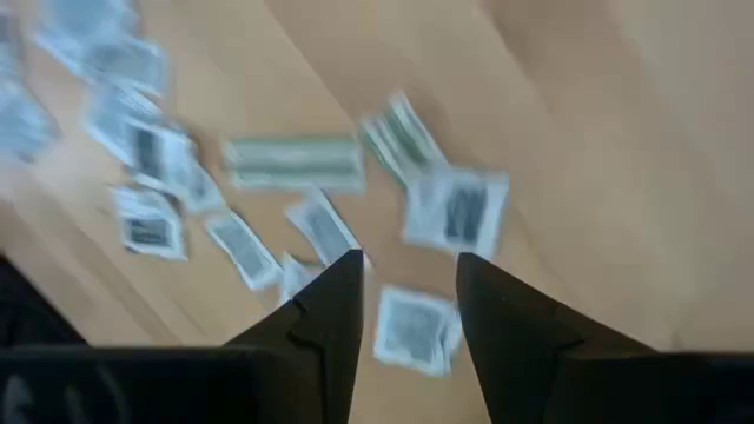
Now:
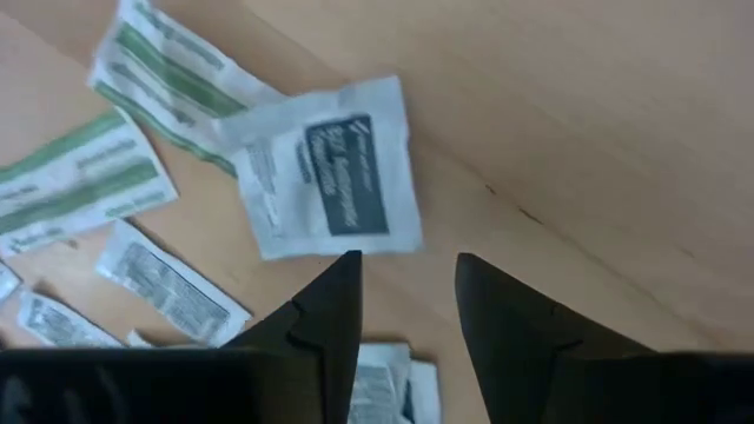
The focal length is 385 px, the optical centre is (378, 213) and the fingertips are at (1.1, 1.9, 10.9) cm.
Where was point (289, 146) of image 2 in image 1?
[443, 189]
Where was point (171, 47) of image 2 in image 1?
[410, 127]
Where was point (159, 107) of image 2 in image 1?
[388, 151]
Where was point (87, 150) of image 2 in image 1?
[322, 149]
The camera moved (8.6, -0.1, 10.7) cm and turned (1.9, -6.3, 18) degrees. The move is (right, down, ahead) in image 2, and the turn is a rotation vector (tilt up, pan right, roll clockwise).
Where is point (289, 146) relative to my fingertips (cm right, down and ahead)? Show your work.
In image 1: (443, 189)
Lens distortion: small
With the camera's turn undone = (443, 189) rotated by (-1.9, 6.3, -18) degrees = (478, 175)
Parallax in x = 478 - 289 = 189 px
Pixels from centre = 478 - 378 = 100 px
Depth = (focal length · move right - pixels from centre · move ahead) / parallax = (385 · 8.6 - 100 · 10.7) / 189 = (3311 - 1070) / 189 = 2241 / 189 = 11.9 cm
Right of the camera = (x - centre x) · depth / focal length = (289 - 378) · 11.9 / 385 = -2.8 cm
Down from the camera = (y - centre y) · depth / focal length = (146 - 213) · 11.9 / 385 = -2.1 cm
From the fingertips = (right, down, depth) - fingertips = (-2.8, -2.1, 11.9) - (1.1, 1.9, 10.9) = (-3.9, -4.0, 1.0) cm
Between the fingers? no
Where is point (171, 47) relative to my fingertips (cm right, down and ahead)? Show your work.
In image 1: (410, 127)
Lens distortion: small
With the camera's turn undone = (410, 127) rotated by (-1.9, 6.3, -18) degrees = (426, 127)
Parallax in x = 426 - 171 = 255 px
Pixels from centre = 426 - 378 = 48 px
Depth = (focal length · move right - pixels from centre · move ahead) / parallax = (385 · 8.6 - 48 · 10.7) / 255 = (3311 - 513.6) / 255 = 2797.4 / 255 = 11.0 cm
Right of the camera = (x - centre x) · depth / focal length = (171 - 378) · 11.0 / 385 = -5.9 cm
Down from the camera = (y - centre y) · depth / focal length = (47 - 213) · 11.0 / 385 = -4.7 cm
From the fingertips = (right, down, depth) - fingertips = (-5.9, -4.7, 11.0) - (1.1, 1.9, 10.9) = (-7.0, -6.6, 0.1) cm
Between the fingers? no
